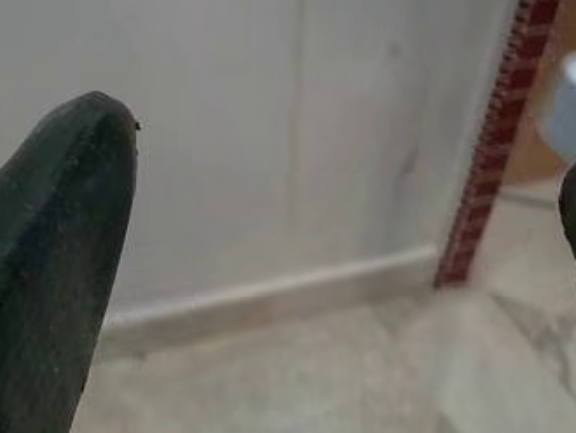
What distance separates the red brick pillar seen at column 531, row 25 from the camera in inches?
roughly 33.9 inches
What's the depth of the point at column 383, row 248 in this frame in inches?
roughly 43.0 inches
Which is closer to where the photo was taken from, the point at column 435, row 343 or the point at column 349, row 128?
the point at column 349, row 128
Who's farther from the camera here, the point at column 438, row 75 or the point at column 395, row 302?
the point at column 395, row 302
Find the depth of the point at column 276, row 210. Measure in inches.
roughly 37.7 inches
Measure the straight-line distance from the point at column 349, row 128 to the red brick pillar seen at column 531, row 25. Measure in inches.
roughly 10.3 inches
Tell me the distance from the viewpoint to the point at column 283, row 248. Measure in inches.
roughly 39.9 inches
